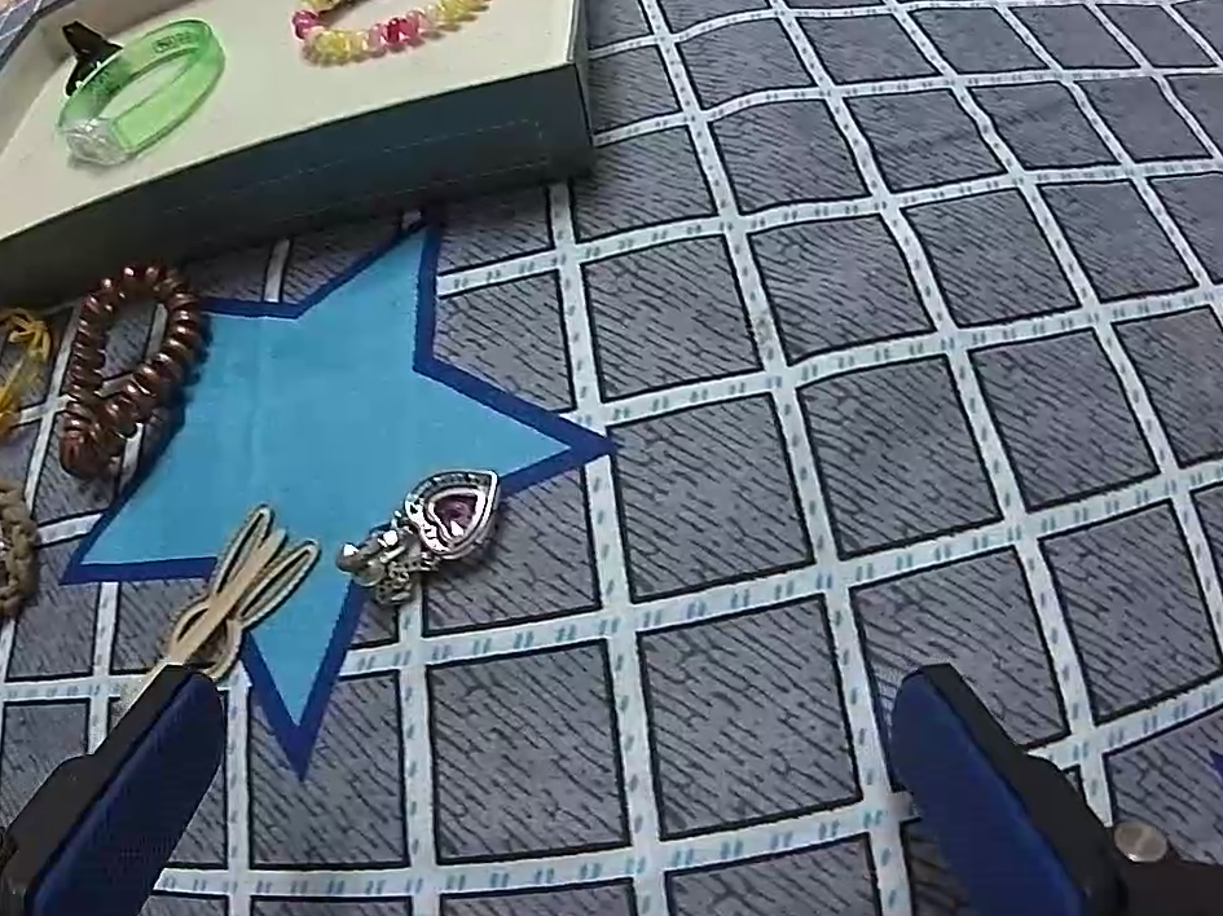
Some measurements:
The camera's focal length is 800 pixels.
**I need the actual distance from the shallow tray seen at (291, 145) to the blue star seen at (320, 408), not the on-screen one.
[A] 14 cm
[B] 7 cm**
[B] 7 cm

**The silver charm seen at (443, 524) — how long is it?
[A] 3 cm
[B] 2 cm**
[A] 3 cm

